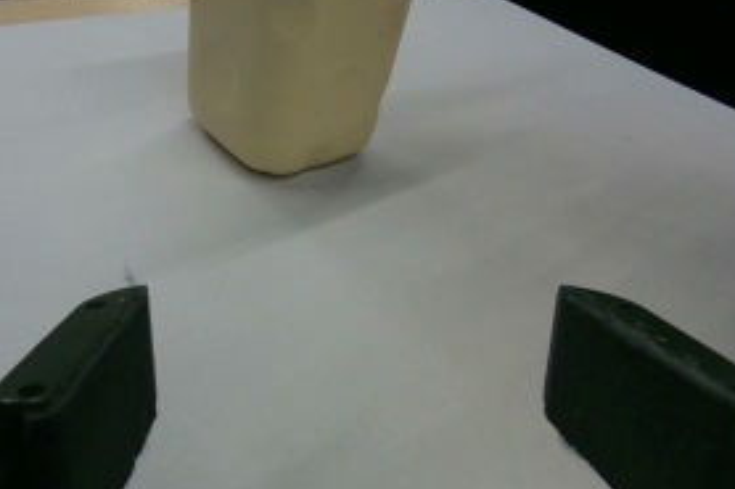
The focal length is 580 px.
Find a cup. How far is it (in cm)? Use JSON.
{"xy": [300, 54], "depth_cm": 24.1}
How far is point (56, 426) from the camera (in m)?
0.065
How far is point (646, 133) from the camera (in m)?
0.419
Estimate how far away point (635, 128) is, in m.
0.424
